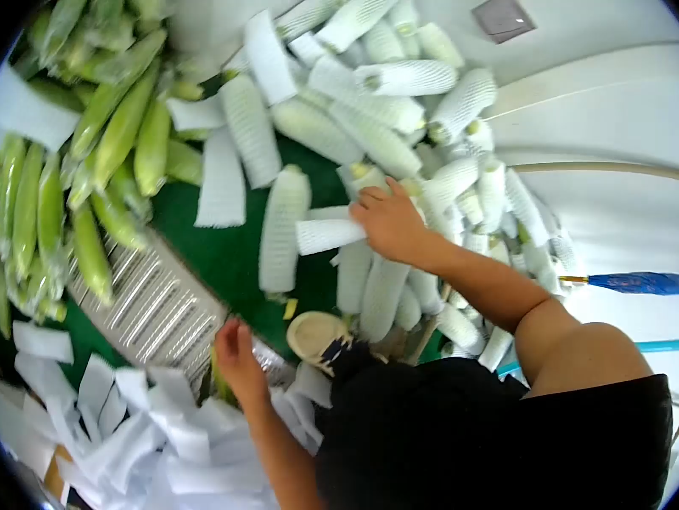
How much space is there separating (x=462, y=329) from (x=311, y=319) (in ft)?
1.332

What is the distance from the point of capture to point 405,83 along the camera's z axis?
34.3 centimetres

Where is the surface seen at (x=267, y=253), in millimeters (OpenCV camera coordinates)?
(-124, -2, 438)

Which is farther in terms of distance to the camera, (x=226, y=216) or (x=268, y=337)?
(x=268, y=337)

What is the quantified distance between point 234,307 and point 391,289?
30.2 centimetres

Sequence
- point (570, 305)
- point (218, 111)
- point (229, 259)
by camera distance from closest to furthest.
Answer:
point (218, 111) < point (229, 259) < point (570, 305)

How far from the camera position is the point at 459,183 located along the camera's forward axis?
1.517 ft

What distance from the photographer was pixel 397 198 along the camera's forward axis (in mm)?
385

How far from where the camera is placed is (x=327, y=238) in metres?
0.406

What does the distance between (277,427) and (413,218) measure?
36.1cm

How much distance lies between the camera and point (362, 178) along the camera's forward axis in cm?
47.1

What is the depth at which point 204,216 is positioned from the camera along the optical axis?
354 mm

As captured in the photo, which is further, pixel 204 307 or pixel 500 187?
pixel 500 187

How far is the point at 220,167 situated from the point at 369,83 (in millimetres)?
268

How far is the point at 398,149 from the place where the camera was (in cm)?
44.6

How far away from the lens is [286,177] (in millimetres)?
431

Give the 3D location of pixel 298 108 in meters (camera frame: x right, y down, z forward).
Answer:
(-0.078, -0.271, 0.425)

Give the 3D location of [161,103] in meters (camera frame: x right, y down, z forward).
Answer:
(-0.270, -0.225, 0.273)

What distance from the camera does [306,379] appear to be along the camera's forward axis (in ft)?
1.524

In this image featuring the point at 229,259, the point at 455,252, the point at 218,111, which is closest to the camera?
the point at 455,252

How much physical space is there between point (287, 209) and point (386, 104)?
25.1 cm

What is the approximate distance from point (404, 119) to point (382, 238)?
22.4 centimetres
